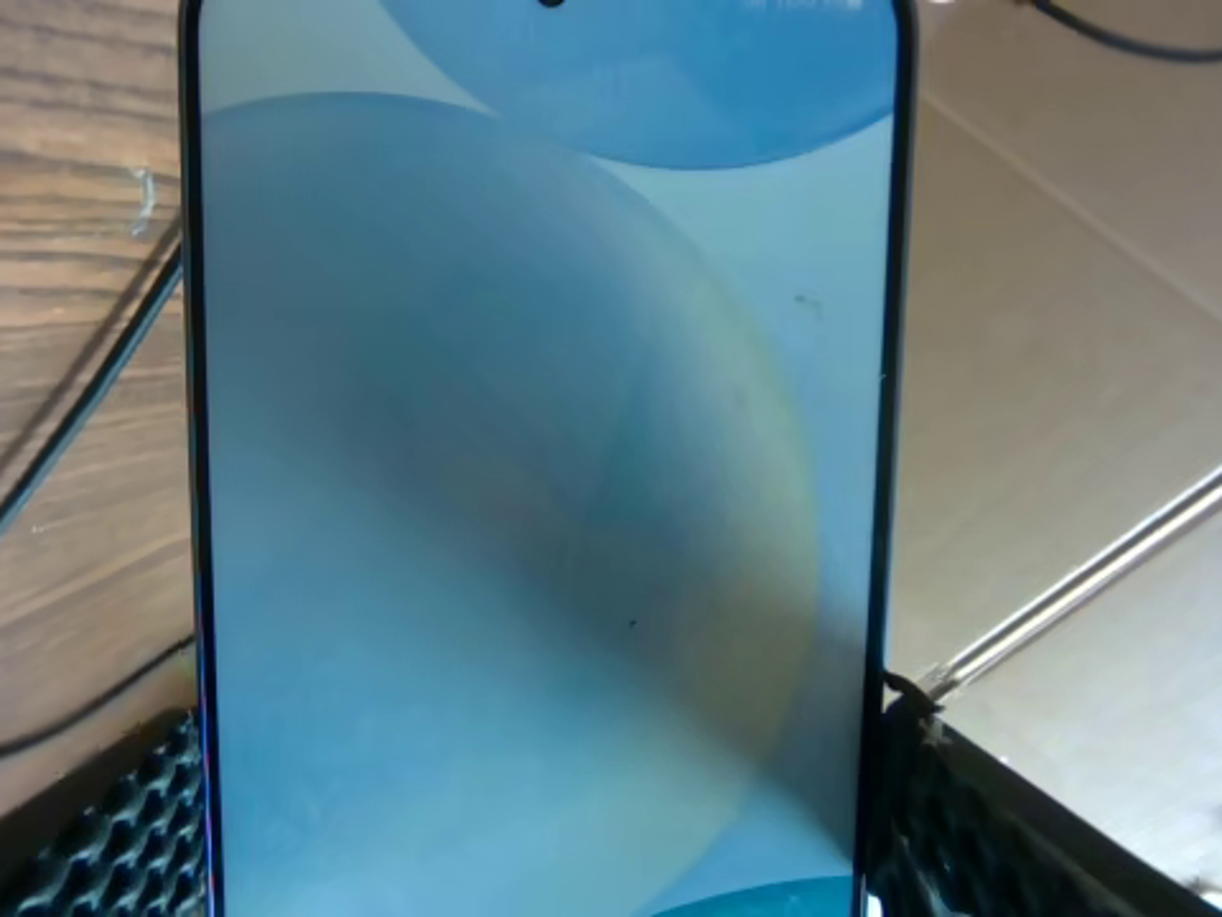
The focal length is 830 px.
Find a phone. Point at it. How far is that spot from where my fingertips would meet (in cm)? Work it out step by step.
Where the fingertips would meet: at (500, 753), depth ~ 9.5 cm
Phone: at (533, 485), depth ~ 8.0 cm
Forward = object depth - fingertip depth = 8.0 - 9.5 = -1.5 cm
Right of the fingertips ~ 0.3 cm
Down from the fingertips ~ -3.1 cm
Straight-line distance = sqrt(forward**2 + right**2 + down**2) = sqrt((-1.5)**2 + 0.3**2 + (-3.1)**2) = 3.5 cm
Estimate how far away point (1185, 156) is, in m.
0.669
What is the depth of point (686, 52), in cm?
6.9
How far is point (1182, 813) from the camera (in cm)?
78.2
